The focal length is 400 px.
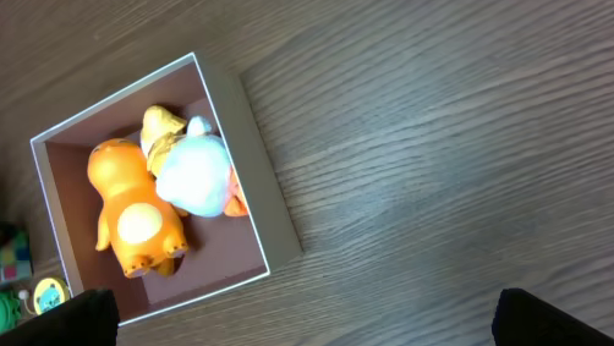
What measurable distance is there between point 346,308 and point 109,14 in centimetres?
42.8

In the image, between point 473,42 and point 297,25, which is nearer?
point 473,42

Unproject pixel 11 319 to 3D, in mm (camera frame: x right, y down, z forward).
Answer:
(-360, 179, 475)

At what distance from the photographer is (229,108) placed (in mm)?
359

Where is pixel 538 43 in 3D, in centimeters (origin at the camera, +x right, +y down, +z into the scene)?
(19.9, -11.1, 34.0)

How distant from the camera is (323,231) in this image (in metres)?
0.387

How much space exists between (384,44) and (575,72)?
162 mm

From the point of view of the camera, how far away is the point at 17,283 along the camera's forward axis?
19.29 inches

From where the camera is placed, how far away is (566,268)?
33.2cm

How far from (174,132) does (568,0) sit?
369mm

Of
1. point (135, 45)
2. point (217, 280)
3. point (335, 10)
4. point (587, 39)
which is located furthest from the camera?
point (135, 45)

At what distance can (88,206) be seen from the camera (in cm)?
40.5

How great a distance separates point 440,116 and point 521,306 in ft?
0.973

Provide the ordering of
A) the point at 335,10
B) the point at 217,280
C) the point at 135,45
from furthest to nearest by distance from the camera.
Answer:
the point at 135,45 → the point at 217,280 → the point at 335,10

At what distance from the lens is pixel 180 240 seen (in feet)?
1.237

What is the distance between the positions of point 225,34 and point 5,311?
42.1 centimetres

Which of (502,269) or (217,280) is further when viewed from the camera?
(217,280)

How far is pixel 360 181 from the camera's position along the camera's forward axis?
0.379 metres

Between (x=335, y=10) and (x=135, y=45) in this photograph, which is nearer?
(x=335, y=10)

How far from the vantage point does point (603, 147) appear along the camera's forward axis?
1.069ft

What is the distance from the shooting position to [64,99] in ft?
1.568

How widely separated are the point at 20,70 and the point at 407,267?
1.733 ft

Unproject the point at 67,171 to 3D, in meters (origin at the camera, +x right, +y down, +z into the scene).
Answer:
(-0.242, -0.001, 0.394)
